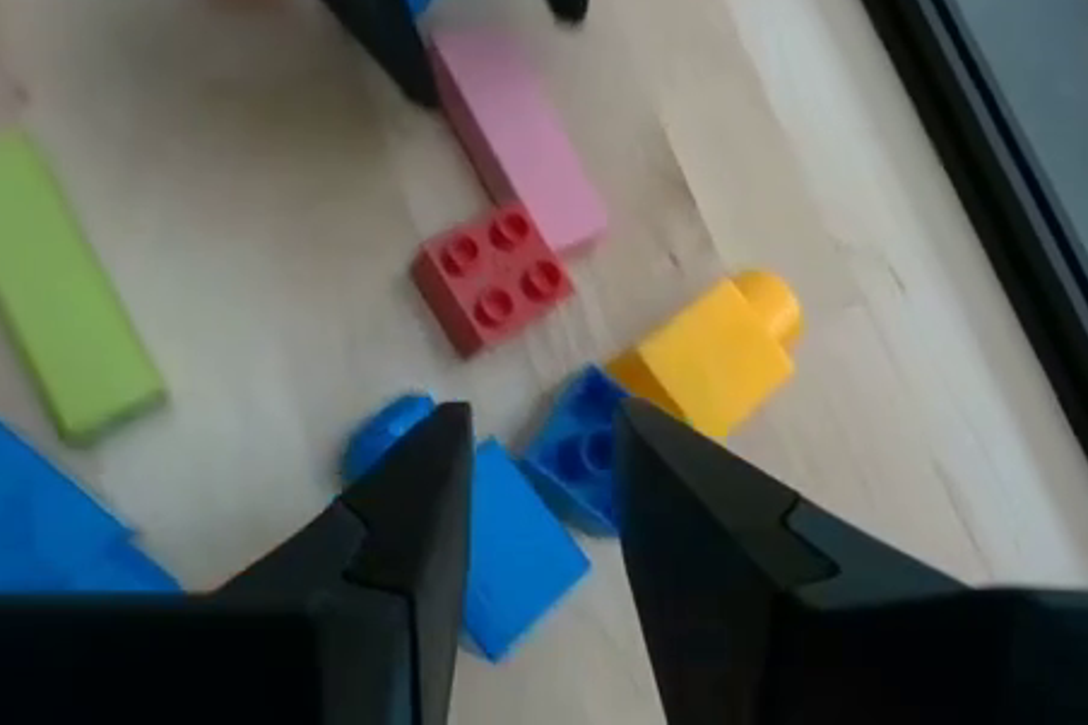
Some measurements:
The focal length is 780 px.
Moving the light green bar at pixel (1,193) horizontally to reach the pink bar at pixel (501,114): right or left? right
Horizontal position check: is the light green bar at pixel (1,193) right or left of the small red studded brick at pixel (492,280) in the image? left
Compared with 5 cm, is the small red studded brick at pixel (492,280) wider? No
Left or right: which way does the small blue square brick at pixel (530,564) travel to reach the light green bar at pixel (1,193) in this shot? left
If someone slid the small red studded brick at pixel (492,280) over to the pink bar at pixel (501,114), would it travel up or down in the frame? up
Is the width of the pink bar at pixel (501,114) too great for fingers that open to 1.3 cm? Yes
